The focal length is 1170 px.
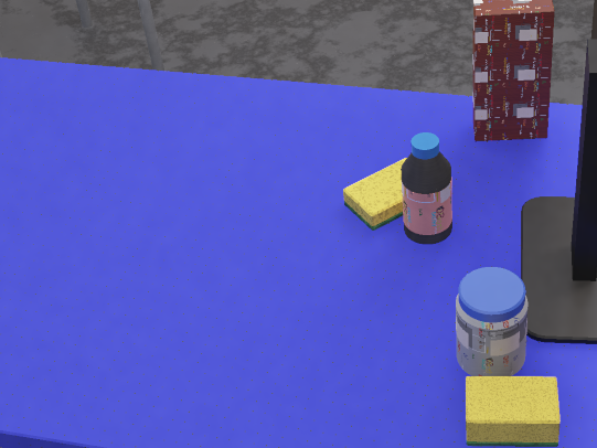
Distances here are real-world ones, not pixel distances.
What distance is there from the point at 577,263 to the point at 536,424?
8.59 inches

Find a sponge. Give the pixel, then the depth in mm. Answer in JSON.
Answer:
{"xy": [512, 411], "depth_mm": 1094}

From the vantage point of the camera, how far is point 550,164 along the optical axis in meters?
1.406

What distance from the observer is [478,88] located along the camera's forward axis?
139.7 centimetres

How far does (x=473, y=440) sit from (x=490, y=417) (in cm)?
3.4

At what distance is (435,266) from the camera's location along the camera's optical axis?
1299 millimetres

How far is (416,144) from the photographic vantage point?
125.8 cm

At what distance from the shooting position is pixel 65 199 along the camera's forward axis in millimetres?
1449

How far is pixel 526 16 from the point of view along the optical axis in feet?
4.349

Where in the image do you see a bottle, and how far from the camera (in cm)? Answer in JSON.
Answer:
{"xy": [426, 191], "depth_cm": 127.2}

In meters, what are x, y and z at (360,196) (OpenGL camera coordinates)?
(0.072, 0.031, -1.359)

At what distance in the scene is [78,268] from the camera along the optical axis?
1.354 meters

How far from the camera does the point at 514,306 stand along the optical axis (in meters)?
1.107

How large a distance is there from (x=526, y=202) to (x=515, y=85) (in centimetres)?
14.7

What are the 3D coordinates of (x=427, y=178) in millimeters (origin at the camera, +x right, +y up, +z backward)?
(139, 49, -1264)

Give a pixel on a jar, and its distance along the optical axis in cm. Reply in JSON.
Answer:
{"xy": [491, 322], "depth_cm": 111.4}
